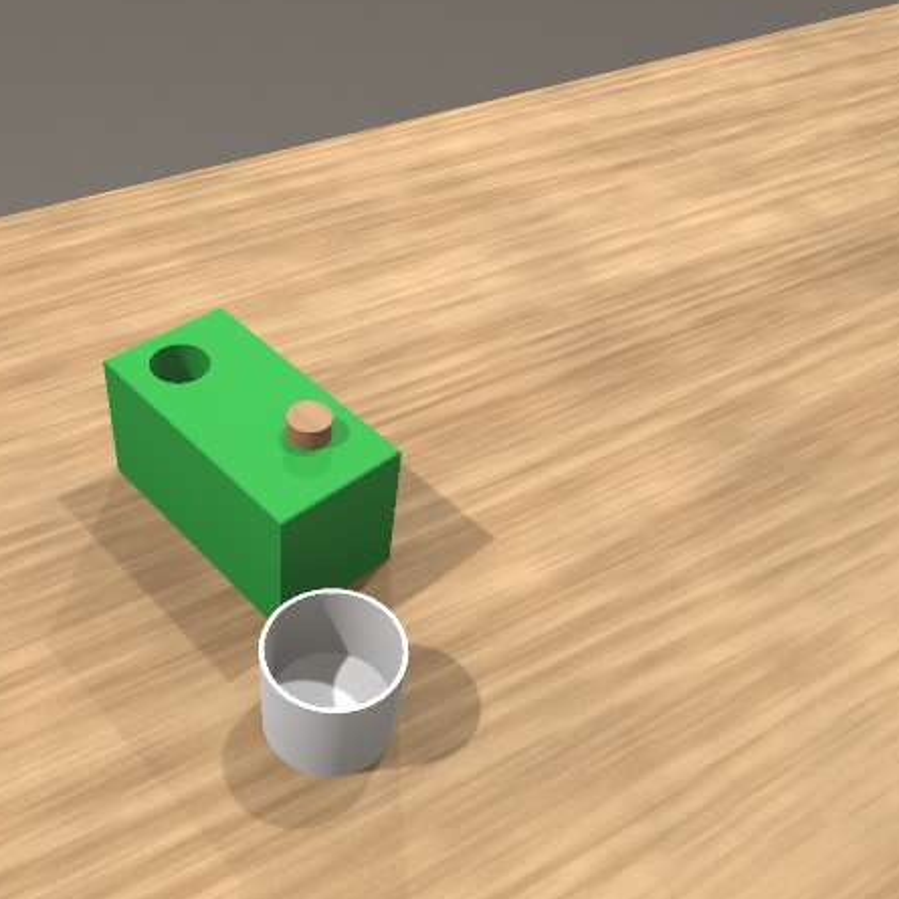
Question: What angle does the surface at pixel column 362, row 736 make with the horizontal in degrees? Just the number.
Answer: 89

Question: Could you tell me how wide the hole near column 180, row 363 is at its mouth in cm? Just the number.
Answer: 1.7

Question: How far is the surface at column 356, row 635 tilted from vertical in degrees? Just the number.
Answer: 1

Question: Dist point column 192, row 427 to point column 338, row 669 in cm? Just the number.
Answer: 7.2

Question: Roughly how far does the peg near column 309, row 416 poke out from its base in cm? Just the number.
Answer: 0.6

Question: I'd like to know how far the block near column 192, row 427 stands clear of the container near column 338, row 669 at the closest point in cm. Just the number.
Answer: 1.1

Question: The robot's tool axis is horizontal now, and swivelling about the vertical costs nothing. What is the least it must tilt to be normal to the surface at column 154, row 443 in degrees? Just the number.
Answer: 0

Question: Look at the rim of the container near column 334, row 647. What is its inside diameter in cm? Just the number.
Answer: 3.2

